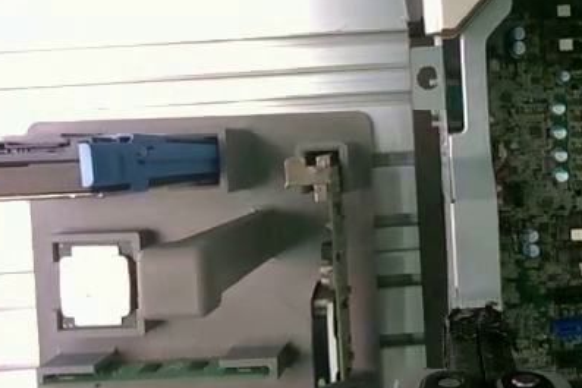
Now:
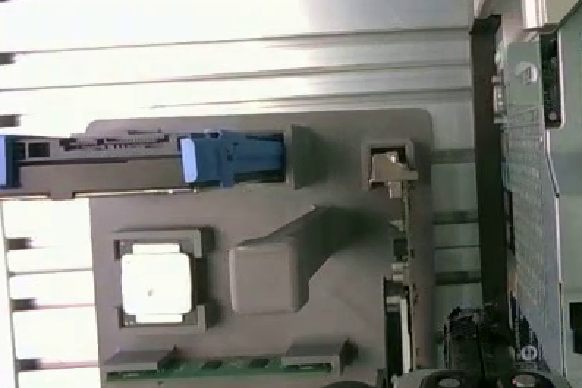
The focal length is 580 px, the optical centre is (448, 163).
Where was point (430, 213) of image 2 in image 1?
[370, 216]
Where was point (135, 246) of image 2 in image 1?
[74, 249]
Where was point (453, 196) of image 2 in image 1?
[396, 200]
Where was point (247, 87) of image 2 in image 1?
[188, 89]
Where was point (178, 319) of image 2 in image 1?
[117, 322]
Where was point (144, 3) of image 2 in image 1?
[85, 6]
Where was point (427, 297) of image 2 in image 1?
[366, 301]
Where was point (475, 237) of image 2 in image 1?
[416, 240]
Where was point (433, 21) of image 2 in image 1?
[374, 24]
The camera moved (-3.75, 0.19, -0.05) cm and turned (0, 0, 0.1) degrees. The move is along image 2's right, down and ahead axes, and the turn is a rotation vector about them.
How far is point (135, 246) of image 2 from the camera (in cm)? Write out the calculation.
Same point in image 1: (74, 249)
Lens distortion: small
Corrected for the turn = (74, 249) rotated by (0, 0, -0.1) degrees = (74, 250)
Parallax in x = 74 - 135 = -61 px
Pixels from centre = 74 - 448 = -374 px
Depth = (focal length · move right - pixels from centre · move ahead) / parallax = (580 · (-3.75) - (-374) · (-0.05)) / (-61) = (-2175 - 18.7) / (-61) = -2193.7 / (-61) = 36.0 cm
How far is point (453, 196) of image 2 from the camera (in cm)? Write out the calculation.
Same point in image 1: (396, 200)
Lens distortion: small
Corrected for the turn = (396, 200) rotated by (0, 0, -0.1) degrees = (396, 200)
Parallax in x = 396 - 453 = -57 px
Pixels from centre = 396 - 448 = -52 px
Depth = (focal length · move right - pixels from centre · move ahead) / parallax = (580 · (-3.75) - (-52) · (-0.05)) / (-57) = (-2175 - 2.6) / (-57) = -2177.6 / (-57) = 38.2 cm
